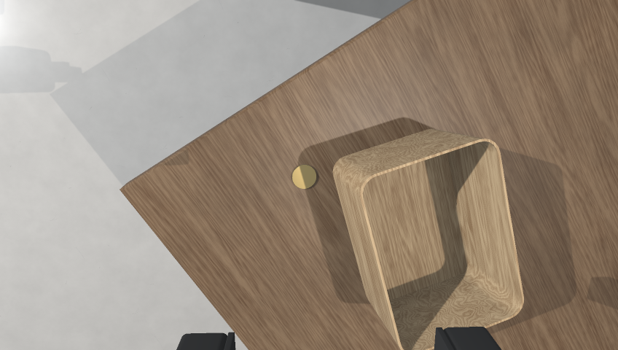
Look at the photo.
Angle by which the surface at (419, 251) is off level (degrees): 0
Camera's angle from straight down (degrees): 16
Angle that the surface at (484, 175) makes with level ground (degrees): 90
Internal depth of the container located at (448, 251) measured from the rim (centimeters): 8
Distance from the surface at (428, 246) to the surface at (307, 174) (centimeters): 14
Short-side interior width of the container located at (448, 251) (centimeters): 10
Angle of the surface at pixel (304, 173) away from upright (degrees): 90
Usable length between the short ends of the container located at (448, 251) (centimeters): 14
